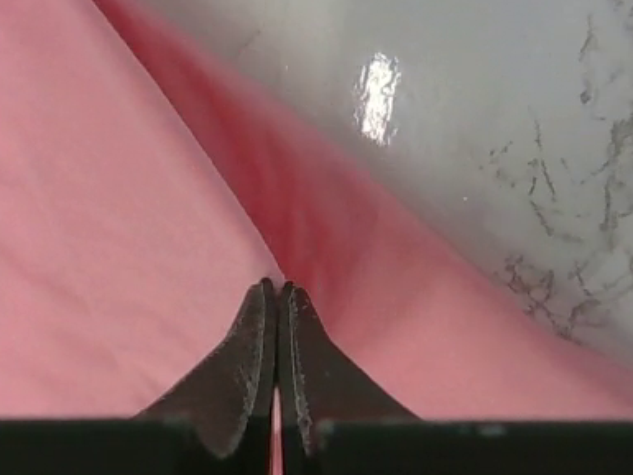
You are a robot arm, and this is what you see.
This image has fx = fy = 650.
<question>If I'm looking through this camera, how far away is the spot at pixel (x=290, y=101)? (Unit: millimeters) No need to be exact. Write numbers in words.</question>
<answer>One hundred ninety-five millimetres.</answer>
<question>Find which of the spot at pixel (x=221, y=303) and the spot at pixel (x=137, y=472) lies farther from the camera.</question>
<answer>The spot at pixel (x=221, y=303).</answer>
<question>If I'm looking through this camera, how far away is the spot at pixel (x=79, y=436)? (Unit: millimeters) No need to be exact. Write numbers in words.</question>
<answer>Thirty-four millimetres.</answer>
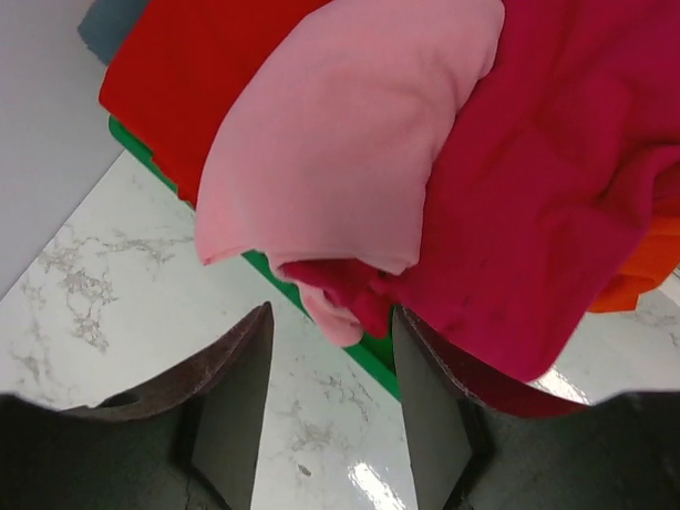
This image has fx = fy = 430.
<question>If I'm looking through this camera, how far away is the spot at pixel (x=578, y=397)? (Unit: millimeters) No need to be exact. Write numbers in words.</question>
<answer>Two hundred ninety-one millimetres.</answer>
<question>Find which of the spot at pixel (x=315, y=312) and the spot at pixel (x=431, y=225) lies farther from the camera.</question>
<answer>The spot at pixel (x=315, y=312).</answer>
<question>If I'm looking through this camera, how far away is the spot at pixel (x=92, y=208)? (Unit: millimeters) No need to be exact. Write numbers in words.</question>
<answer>Four hundred thirty-five millimetres.</answer>
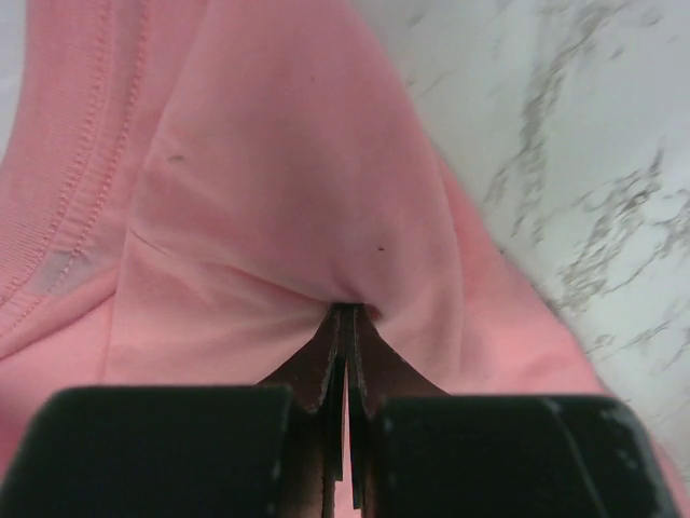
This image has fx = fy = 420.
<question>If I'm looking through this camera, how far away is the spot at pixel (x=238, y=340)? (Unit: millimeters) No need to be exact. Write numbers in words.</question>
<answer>One hundred thirty-nine millimetres.</answer>
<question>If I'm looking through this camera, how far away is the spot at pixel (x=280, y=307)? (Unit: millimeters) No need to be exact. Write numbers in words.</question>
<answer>One hundred forty millimetres.</answer>
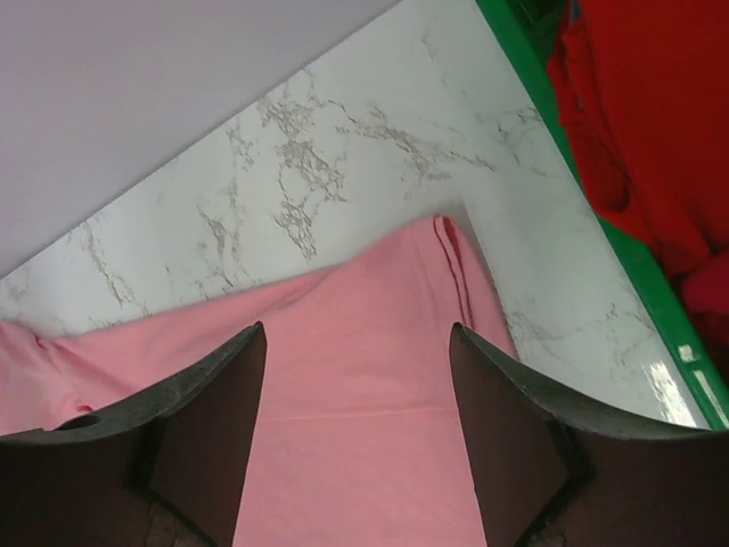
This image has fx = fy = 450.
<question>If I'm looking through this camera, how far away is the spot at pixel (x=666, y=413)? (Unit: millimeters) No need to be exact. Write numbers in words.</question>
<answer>Two hundred twenty-six millimetres.</answer>
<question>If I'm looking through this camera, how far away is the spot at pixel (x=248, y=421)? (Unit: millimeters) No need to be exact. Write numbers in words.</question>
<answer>One hundred twenty-six millimetres.</answer>
